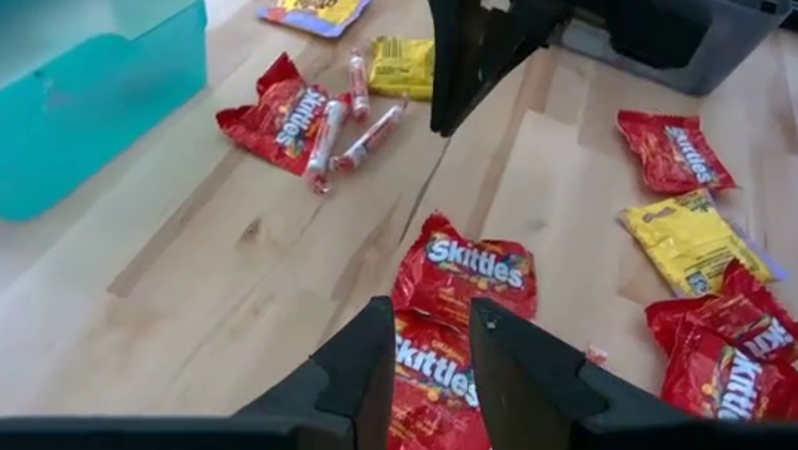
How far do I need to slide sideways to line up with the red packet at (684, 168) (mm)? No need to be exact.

Right 205 mm

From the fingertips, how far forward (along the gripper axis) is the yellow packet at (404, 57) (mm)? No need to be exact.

302 mm

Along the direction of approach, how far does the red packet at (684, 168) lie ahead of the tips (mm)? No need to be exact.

250 mm

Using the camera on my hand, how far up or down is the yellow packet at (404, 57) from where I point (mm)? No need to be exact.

Up 56 mm

